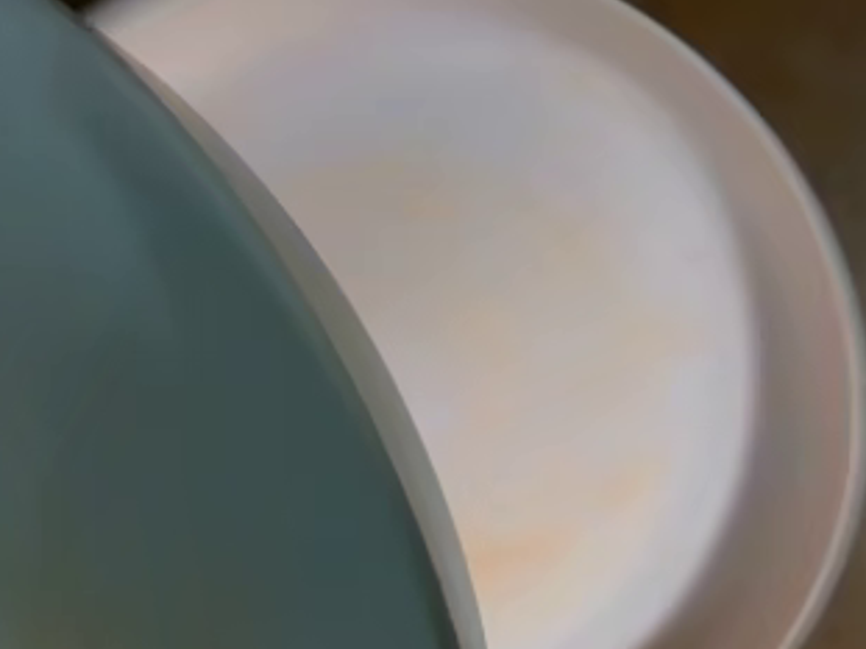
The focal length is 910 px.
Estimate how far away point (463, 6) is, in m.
0.163
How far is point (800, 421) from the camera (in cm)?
19.9
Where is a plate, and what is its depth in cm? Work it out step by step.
Position in the image: (533, 179)
Endpoints: (397, 378), (783, 151)
Size in the image = sqrt((783 - 397)^2 + (378 - 151)^2) = 448 px
True size ≈ 9.1 cm
Distance from the camera = focal length * true size / size in the image = 910 * 9.1 / 448 = 18.5 cm
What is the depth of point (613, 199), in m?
0.185
